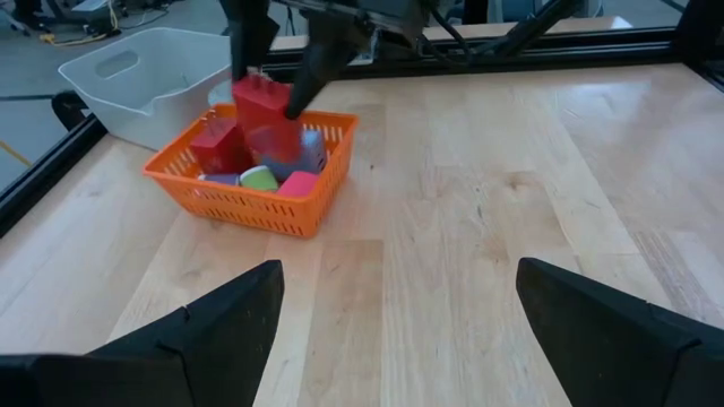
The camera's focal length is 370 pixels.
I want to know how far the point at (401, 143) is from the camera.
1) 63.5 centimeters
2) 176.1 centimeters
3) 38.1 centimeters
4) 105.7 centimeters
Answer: 3
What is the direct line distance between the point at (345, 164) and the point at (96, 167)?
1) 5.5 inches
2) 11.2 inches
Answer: 2
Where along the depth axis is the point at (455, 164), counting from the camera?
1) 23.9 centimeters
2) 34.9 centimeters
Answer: 2
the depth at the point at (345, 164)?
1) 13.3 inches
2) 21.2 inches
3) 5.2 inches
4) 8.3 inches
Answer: 1
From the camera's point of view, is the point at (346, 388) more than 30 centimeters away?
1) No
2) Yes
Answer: 1
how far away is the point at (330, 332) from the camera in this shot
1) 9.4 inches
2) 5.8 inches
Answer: 1
